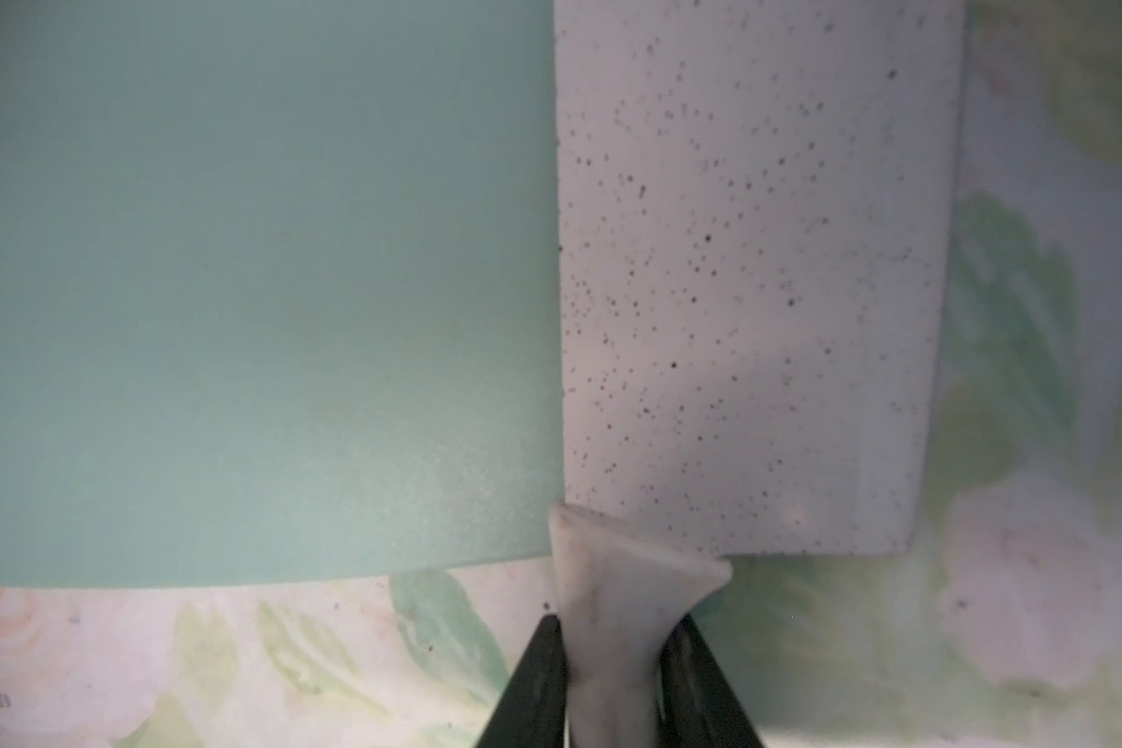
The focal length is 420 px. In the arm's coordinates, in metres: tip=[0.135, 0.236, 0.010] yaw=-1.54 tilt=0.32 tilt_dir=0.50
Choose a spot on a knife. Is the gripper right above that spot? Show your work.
Knife: at (744, 292)
Where the gripper would land: (604, 624)
Gap right in the picture ≈ 0.026 m
Gap up in the picture ≈ 0.068 m
Picture right, in the arm's axes = (cos(yaw), sin(yaw)) = (cos(-1.54), sin(-1.54)) = (0.031, -1.000)
Picture up, in the arm's axes = (-sin(yaw), cos(yaw)) = (1.000, 0.031)
Move = gap right * picture right + gap up * picture up = 0.026 * (0.031, -1.000) + 0.068 * (1.000, 0.031) = (0.069, -0.024) m
New position = tip + move = (0.135, 0.236) + (0.069, -0.024) = (0.204, 0.212) m
Length of the move = sqrt(0.069^2 + (-0.024)^2) = 0.073 m
Lined up (within 0.02 m)? 0.073 >= 0.02, so no
